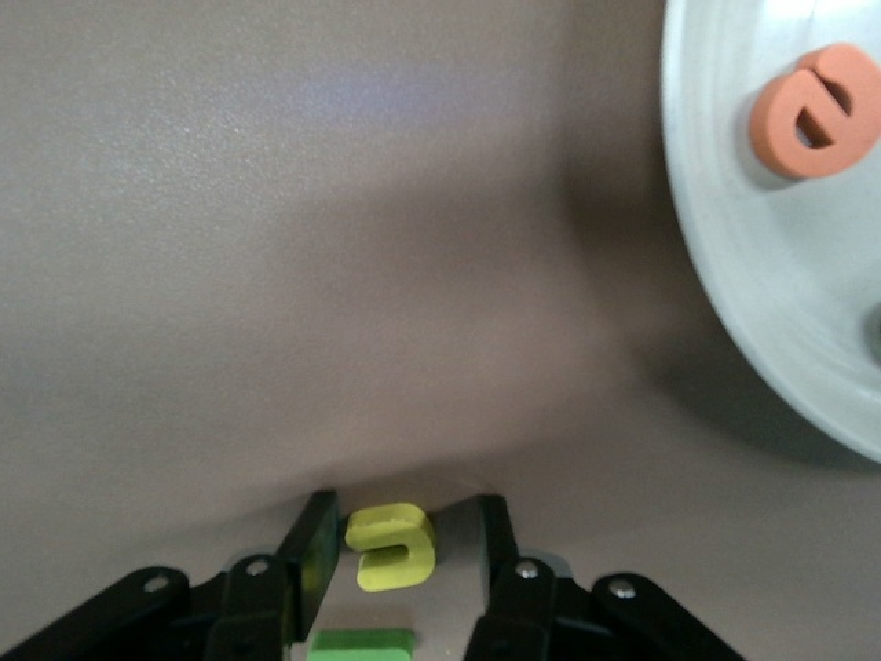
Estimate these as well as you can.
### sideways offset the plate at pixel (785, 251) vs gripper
9.4 centimetres to the right to line up with the plate at pixel (785, 251).

